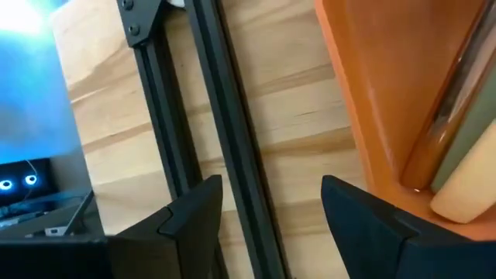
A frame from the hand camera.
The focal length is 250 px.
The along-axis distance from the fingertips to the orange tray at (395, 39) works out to 5.9 centimeters.
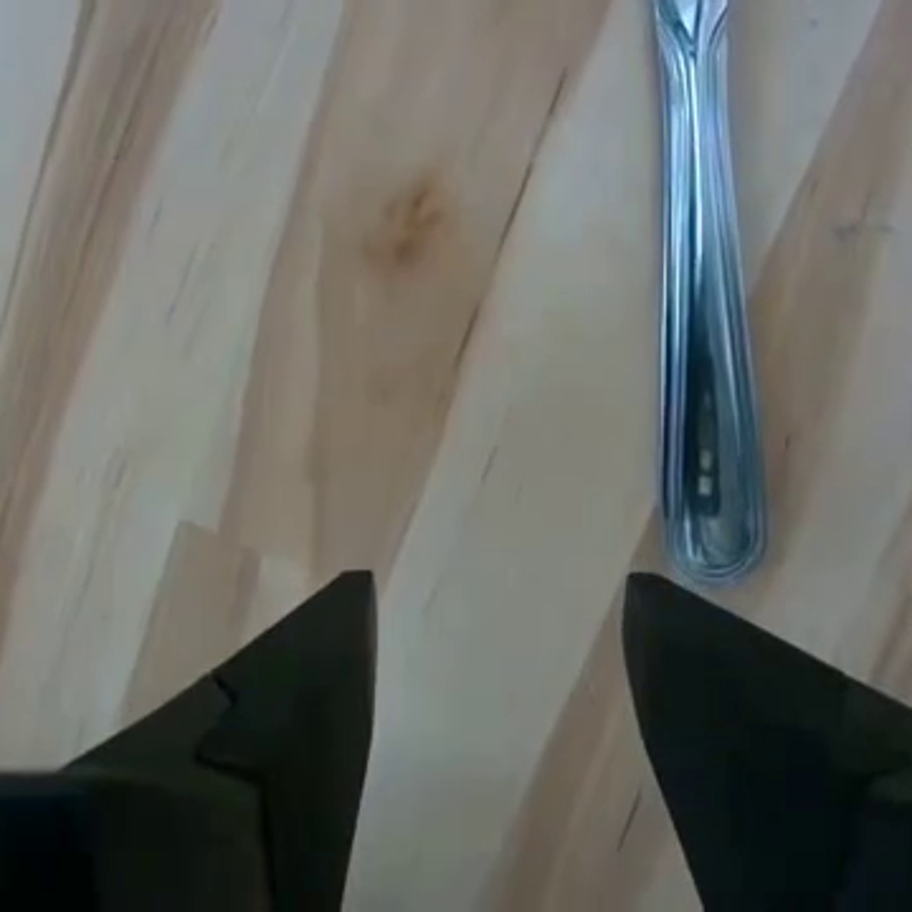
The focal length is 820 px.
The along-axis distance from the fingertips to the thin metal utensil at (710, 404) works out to 5.3 centimeters.
